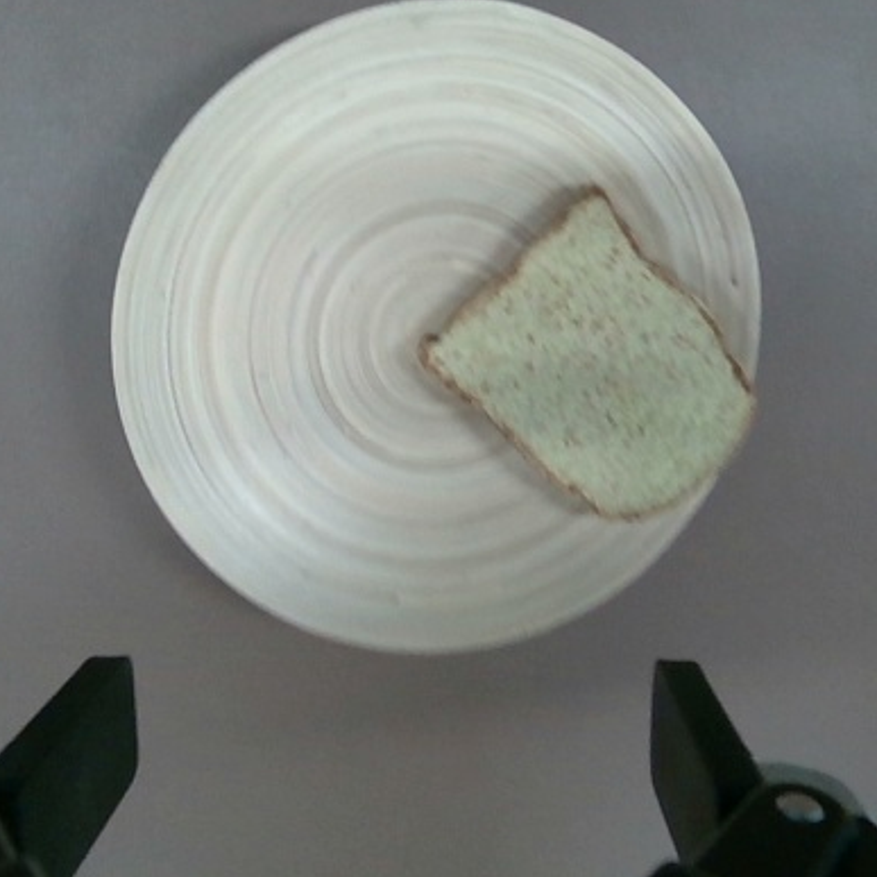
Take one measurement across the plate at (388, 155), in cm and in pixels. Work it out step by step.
Real size ≈ 30.4 cm
Edge pixels: (317, 631), (550, 14)
Size in pixels = √((550 - 317)² + (631 - 14)²) = 660 px
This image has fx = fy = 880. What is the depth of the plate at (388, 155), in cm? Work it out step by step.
Depth = focal length · real size / size in pixels = 880 · 30.4 / 660 = 40.5 cm
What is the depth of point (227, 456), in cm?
40.7
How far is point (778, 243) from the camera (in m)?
0.474
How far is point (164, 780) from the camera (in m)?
0.462
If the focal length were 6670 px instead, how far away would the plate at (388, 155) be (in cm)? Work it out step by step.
Depth = focal length · real size / size in pixels = 6670 · 30.4 / 660 = 307.2 cm
